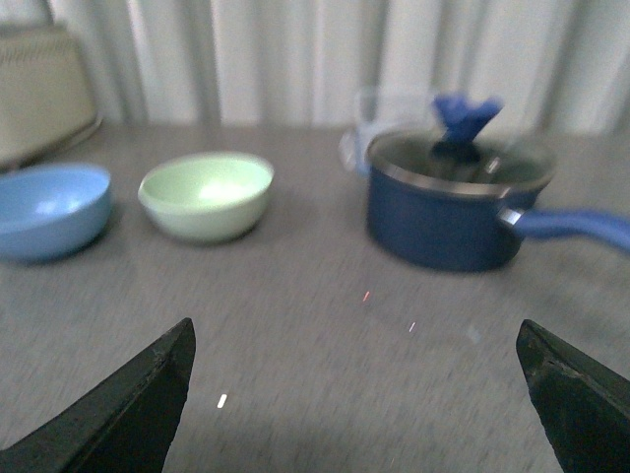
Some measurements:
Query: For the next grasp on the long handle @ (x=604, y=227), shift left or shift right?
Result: Right
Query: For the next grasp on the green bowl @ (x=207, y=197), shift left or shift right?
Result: Left
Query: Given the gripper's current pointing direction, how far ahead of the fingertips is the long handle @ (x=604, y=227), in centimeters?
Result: 14.7 centimeters
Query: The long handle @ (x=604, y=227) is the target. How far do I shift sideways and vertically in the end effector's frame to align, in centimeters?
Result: 17.9 centimeters to the right / 4.8 centimeters down
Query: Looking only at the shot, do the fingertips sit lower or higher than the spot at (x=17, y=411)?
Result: Higher
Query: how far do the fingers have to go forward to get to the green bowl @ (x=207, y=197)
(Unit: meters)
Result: 0.353 meters
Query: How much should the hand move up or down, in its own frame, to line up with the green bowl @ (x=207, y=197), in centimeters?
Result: 11.9 centimeters down
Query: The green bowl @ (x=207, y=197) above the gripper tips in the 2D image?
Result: Yes
